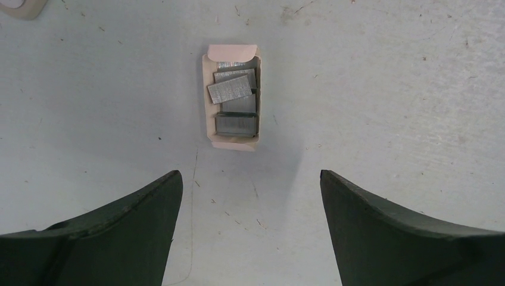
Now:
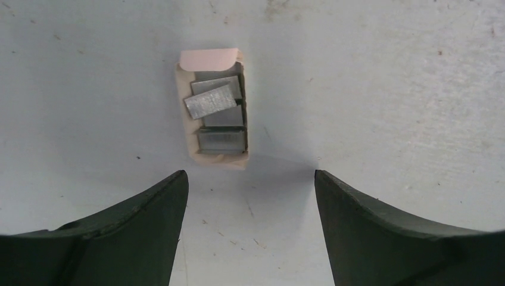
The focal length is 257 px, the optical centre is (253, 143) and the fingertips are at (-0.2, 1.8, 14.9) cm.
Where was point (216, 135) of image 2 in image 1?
[231, 119]
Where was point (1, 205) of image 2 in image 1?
[28, 178]
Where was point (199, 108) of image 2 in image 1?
[219, 95]
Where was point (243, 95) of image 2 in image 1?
[258, 85]
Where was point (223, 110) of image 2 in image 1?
[239, 97]
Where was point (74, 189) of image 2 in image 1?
[98, 166]
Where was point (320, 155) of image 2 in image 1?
[320, 142]
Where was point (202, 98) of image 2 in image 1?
[223, 86]
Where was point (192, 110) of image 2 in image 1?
[213, 96]
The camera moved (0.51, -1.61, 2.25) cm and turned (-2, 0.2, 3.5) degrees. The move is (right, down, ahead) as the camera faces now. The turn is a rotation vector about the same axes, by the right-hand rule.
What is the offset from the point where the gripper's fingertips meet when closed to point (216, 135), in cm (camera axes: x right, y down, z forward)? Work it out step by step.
Match in image 1: (231, 119)
Lens distortion: small
Without the rotation = (231, 119) rotated by (2, -0.2, -3.5) degrees = (228, 111)
Shift in y = 111 - 135 = -24 px
Pixels from centre = 111 - 143 = -32 px
Depth = (focal length * move down - pixels from centre * move ahead) / shift = (257 * (-1.61) - (-32) * 2.25) / (-24) = (-413.77 - (-72)) / (-24) = -341.77 / (-24) = 14.2 cm
Right of the camera = (x - centre x) * depth / focal length = (216 - 253) * 14.2 / 257 = -2.0 cm
Down from the camera = (y - centre y) * depth / focal length = (135 - 143) * 14.2 / 257 = -0.4 cm
Offset = (right, down, depth) - fingertips = (-2.0, -0.4, 14.2) - (-0.2, 1.8, 14.9) = (-1.8, -2.2, -0.7) cm
Between the fingers? no
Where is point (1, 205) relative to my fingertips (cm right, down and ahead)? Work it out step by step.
Match in image 1: (28, 178)
Lens distortion: small
Without the rotation = (28, 178) rotated by (2, -0.2, -3.5) degrees = (30, 183)
Shift in x = 30 - 1 = 29 px
Pixels from centre = 30 - 253 = -223 px
Depth = (focal length * move right - pixels from centre * move ahead) / shift = (257 * 0.51 - (-223) * 2.25) / 29 = (131.07 - (-501.75)) / 29 = 632.82 / 29 = 21.8 cm
Right of the camera: about -21.6 cm
Down from the camera: about 5.3 cm
Offset = (right, down, depth) - fingertips = (-21.6, 5.3, 21.8) - (-0.2, 1.8, 14.9) = (-21.4, 3.5, 6.9) cm
Between the fingers? no
